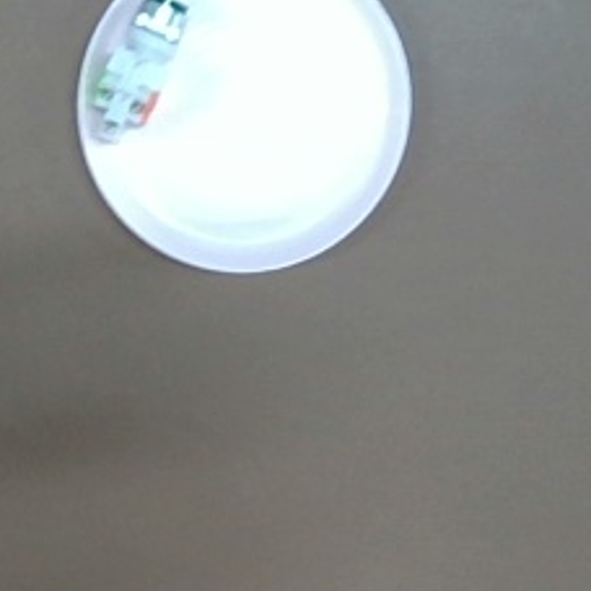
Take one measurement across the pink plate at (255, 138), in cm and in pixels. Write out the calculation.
Real size ≈ 18.7 cm
Opposite edges: (76, 104), (410, 104)
Size in the image = 410 − 76 = 334 px
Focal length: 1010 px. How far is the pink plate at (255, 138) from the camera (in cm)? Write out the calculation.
Distance from the camera = focal length × real size ÷ size in the image = 1010 × 18.7 ÷ 334 = 56.5 cm
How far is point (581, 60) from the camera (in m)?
0.56
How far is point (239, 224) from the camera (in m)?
0.59
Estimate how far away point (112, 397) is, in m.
0.61
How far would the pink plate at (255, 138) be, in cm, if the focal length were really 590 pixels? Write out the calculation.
Distance from the camera = focal length × real size ÷ size in the image = 590 × 18.7 ÷ 334 = 33.0 cm
